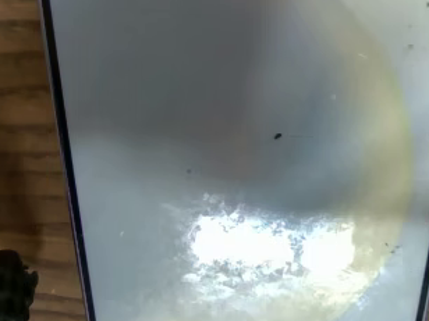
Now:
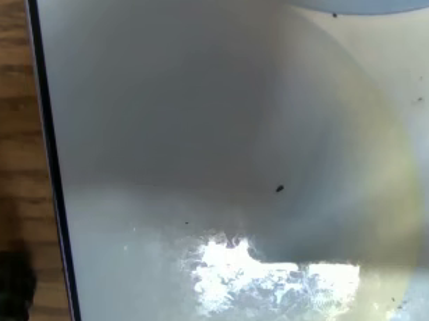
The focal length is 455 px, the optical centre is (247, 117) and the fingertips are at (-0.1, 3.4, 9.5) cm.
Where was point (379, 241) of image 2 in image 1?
[373, 188]
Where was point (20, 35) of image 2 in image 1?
out of view
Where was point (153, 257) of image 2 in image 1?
[156, 206]
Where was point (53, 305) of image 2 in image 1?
[58, 258]
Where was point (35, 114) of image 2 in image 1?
[38, 69]
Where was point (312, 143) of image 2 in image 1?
[308, 91]
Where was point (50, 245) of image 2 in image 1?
[55, 198]
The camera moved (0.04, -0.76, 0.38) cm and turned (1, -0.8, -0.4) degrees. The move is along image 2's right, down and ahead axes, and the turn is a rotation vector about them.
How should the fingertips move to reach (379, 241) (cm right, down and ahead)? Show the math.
Same point in image 1: (373, 188)
Lens distortion: small
With the camera's turn undone = (373, 188) rotated by (-1, 0.8, 0.4) degrees = (380, 197)
Disparity in y = 197 - 241 = -44 px
Pixels from centre = 197 - 117 = 80 px
Depth = (focal length · move down - pixels from centre · move ahead) / disparity = (455 · (-0.76) - 80 · 0.38) / (-44) = (-345.8 - 30.4) / (-44) = -376.2 / (-44) = 8.5 cm
Right of the camera = (x - centre x) · depth / focal length = (379 - 247) · 8.5 / 455 = 2.5 cm
Down from the camera = (y - centre y) · depth / focal length = (241 - 117) · 8.5 / 455 = 2.3 cm
From the fingertips = (right, down, depth) - fingertips = (2.5, 2.3, 8.5) - (-0.1, 3.4, 9.5) = (2.6, -1.1, -1.0) cm
Between the fingers? maybe
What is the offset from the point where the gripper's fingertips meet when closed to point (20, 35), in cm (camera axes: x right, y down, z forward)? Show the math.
Same point in image 1: out of view, so can't triangulate
Depth ≈ 8.0 cm
Right of the camera = (x - centre x) · depth / focal length = (20 - 247) · 8.0 / 455 = -4.0 cm
Down from the camera = (y - centre y) · depth / focal length = (35 - 117) · 8.0 / 455 = -1.4 cm
From the fingertips = (right, down, depth) - fingertips = (-4.0, -1.4, 8.0) - (-0.1, 3.4, 9.5) = (-3.9, -4.8, -1.5) cm
Between the fingers? no
